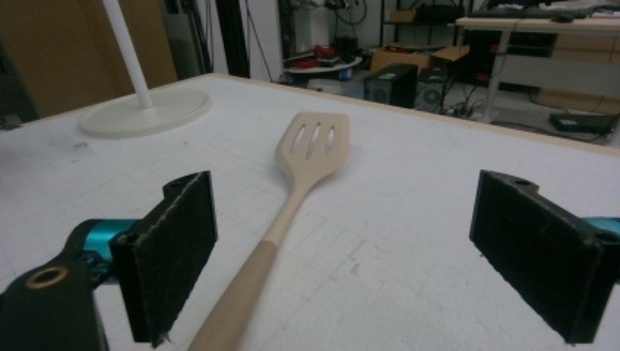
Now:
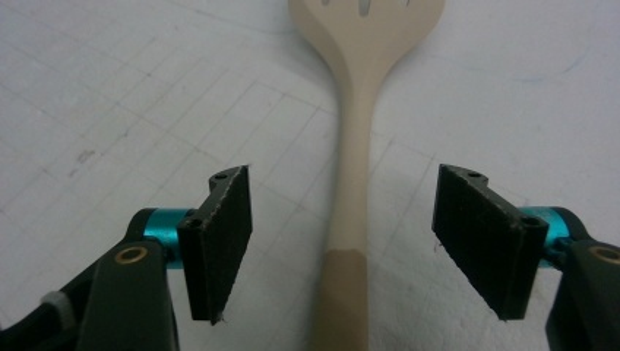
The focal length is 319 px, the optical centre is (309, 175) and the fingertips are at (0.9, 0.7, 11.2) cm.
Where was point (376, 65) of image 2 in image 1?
[309, 179]
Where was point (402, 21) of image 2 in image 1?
[325, 162]
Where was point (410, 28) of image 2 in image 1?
[328, 166]
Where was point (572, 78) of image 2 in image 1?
[408, 195]
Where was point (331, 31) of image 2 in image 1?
[290, 163]
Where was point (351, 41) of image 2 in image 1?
[299, 168]
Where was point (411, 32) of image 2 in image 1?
[328, 168]
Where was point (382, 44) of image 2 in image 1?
[313, 171]
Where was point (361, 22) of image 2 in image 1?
[306, 162]
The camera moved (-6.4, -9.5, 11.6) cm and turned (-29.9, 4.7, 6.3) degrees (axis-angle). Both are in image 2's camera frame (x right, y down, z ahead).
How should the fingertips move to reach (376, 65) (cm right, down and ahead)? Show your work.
Same point in image 1: (309, 179)
Lens distortion: small
With the camera's turn undone = (309, 179) rotated by (29.9, -4.7, -6.3) degrees = (270, -2)
Shift in x = 270 - 376 = -106 px
Pixels from centre = 270 - 309 = -39 px
Depth = (focal length × move right - pixels from centre × move ahead) / shift = (319 × (-6.4) - (-39) × 11.6) / (-106) = (-2041.6 - (-452.4)) / (-106) = -1589.2 / (-106) = 15.0 cm
Right of the camera = (x - centre x) × depth / focal length = (376 - 309) × 15.0 / 319 = 3.2 cm
Down from the camera = (y - centre y) × depth / focal length = (65 - 175) × 15.0 / 319 = -5.2 cm
Offset = (right, down, depth) - fingertips = (3.2, -5.2, 15.0) - (0.9, 0.7, 11.2) = (2.3, -5.9, 3.8) cm
Between the fingers? no
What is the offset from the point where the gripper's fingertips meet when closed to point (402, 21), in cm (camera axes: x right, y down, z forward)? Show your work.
Same point in image 1: (325, 162)
Lens distortion: small
With the camera's turn undone = (325, 162) rotated by (29.9, -4.7, -6.3) degrees = (286, -26)
Shift in x = 286 - 402 = -116 px
Pixels from centre = 286 - 309 = -23 px
Depth = (focal length × move right - pixels from centre × move ahead) / shift = (319 × (-6.4) - (-23) × 11.6) / (-116) = (-2041.6 - (-266.8)) / (-116) = -1774.8 / (-116) = 15.3 cm
Right of the camera = (x - centre x) × depth / focal length = (402 - 309) × 15.3 / 319 = 4.5 cm
Down from the camera = (y - centre y) × depth / focal length = (21 - 175) × 15.3 / 319 = -7.4 cm
Offset = (right, down, depth) - fingertips = (4.5, -7.4, 15.3) - (0.9, 0.7, 11.2) = (3.6, -8.1, 4.1) cm
Between the fingers? no
